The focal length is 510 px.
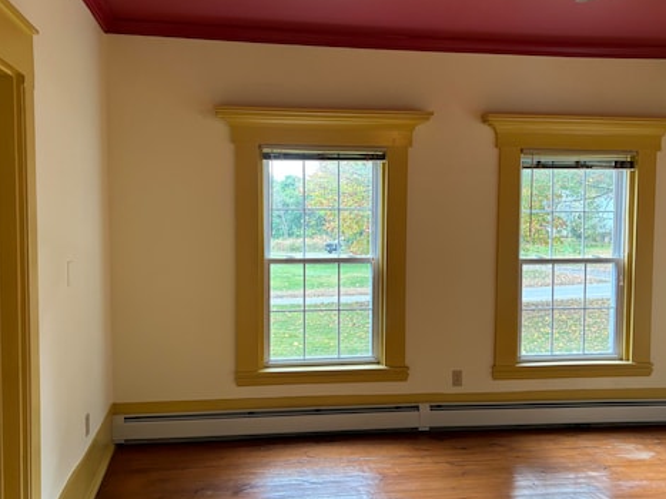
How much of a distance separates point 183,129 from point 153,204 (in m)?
0.52

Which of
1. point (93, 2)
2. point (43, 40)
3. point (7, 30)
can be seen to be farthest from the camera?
point (93, 2)

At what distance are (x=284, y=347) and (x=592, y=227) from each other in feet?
7.73

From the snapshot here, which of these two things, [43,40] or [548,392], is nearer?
[43,40]

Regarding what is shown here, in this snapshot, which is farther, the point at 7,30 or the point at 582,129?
the point at 582,129

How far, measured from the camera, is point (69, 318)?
2370 mm

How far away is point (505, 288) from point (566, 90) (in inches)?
56.7

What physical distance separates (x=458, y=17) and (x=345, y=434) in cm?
276

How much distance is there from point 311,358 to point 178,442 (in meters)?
1.02

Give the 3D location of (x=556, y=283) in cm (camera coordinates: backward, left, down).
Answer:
(-366, -161, 24)

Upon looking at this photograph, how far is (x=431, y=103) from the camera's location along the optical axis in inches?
134

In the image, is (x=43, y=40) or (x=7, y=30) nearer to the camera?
(x=7, y=30)

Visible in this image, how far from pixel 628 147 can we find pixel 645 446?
2018mm

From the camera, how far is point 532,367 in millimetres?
3607

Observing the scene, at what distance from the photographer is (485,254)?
11.6 ft

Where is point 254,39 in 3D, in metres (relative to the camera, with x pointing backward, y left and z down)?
(-3.21, 0.50, -1.35)

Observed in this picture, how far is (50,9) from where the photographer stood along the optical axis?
2.10m

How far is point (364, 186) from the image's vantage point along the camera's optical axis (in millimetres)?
3454

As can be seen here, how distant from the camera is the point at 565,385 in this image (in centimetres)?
366

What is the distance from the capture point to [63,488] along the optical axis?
2272 millimetres

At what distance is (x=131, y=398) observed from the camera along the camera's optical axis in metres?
3.30

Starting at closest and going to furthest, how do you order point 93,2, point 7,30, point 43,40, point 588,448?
point 7,30
point 43,40
point 93,2
point 588,448

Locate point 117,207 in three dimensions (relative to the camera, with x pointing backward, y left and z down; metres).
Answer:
(-3.19, 1.37, -0.27)
